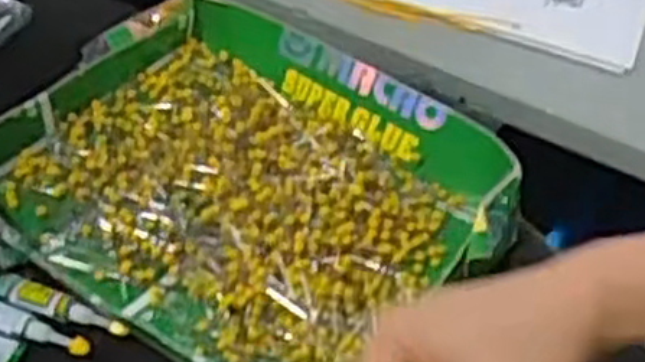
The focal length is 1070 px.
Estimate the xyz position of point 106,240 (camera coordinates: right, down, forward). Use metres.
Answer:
(-0.116, 0.032, 0.577)

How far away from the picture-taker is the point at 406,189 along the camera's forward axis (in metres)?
0.61

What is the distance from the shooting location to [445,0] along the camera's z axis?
722mm

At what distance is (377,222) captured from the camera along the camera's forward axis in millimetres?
586

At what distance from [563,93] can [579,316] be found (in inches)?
11.69

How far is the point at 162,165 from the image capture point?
2.005ft

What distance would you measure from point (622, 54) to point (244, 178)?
0.878ft

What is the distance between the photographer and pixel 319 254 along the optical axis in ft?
1.86

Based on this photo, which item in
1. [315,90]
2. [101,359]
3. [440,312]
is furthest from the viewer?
[315,90]

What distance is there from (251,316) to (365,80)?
0.552ft

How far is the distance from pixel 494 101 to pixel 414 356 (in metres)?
0.31

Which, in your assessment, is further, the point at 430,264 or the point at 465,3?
the point at 465,3

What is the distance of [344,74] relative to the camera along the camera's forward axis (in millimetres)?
638

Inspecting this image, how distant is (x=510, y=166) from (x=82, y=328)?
0.794 feet

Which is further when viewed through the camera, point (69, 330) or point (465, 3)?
point (465, 3)

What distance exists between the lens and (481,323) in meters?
0.40

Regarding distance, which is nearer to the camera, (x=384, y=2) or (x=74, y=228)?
(x=74, y=228)

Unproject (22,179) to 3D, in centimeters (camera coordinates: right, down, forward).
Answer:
(-16.7, -0.1, 60.3)

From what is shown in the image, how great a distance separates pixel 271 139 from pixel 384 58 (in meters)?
0.11

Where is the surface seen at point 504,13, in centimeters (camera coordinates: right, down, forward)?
(12.1, -11.1, 71.1)

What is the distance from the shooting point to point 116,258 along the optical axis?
57.1 centimetres

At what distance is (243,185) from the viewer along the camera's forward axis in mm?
598

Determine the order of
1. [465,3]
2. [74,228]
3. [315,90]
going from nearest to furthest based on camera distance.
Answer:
[74,228] → [315,90] → [465,3]
